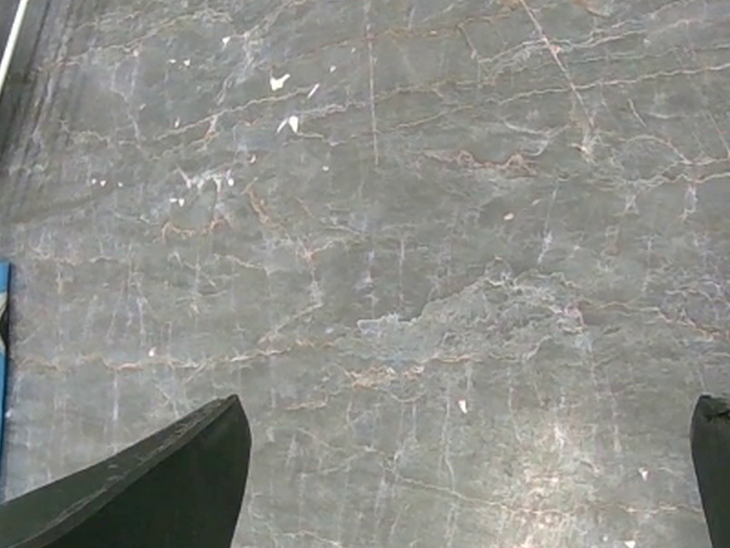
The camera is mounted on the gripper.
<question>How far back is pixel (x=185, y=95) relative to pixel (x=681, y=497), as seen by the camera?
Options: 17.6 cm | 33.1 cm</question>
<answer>17.6 cm</answer>
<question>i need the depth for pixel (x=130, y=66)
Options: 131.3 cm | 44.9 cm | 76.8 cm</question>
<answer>44.9 cm</answer>
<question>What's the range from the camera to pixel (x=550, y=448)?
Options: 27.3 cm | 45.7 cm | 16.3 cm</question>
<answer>27.3 cm</answer>
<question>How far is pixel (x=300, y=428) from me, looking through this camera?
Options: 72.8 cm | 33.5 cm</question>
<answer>33.5 cm</answer>
